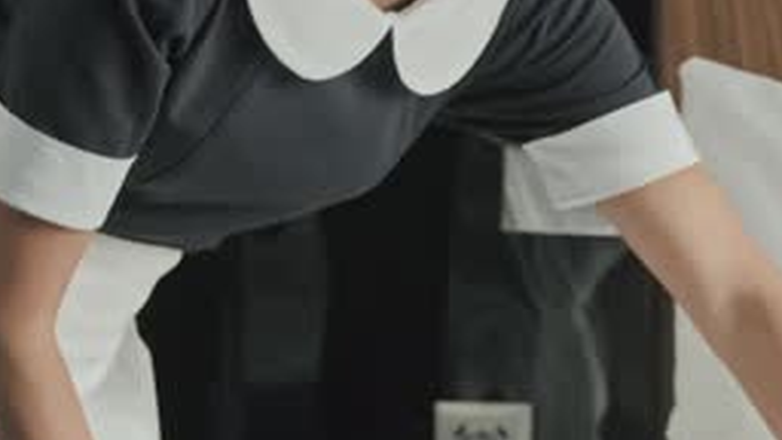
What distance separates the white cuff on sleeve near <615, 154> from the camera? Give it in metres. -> 2.556 m.
